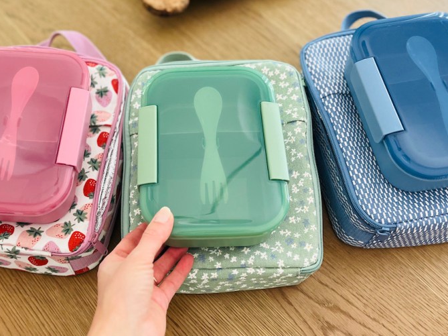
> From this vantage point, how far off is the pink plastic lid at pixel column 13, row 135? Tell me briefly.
Close to 50.4 cm.
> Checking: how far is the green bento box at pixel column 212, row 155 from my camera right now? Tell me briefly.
Approximately 49.1 cm.
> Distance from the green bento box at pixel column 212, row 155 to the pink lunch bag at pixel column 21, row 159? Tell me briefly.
Around 19.7 cm.
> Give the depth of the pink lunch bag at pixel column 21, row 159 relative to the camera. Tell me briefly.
It's 49.6 cm away.
